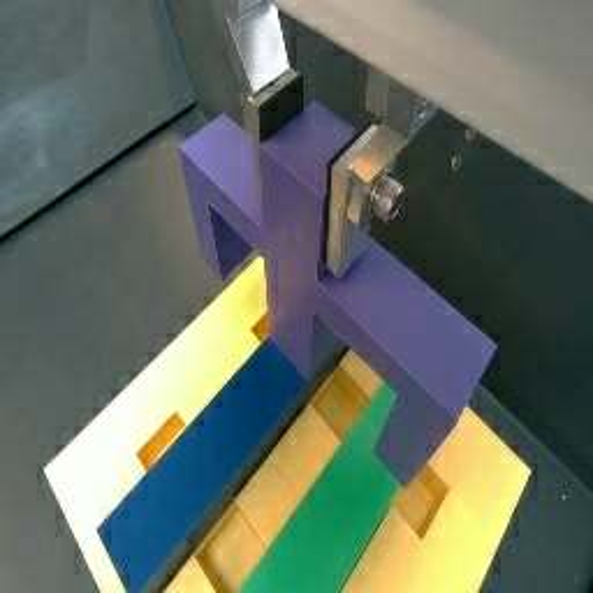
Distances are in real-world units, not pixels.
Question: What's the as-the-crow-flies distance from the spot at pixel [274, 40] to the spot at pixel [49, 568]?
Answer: around 29.9 cm

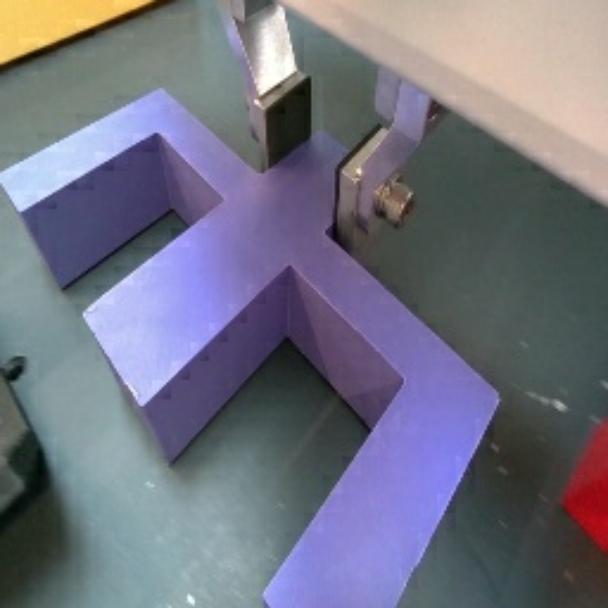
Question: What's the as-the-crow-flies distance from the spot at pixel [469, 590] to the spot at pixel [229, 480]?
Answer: around 7.3 cm

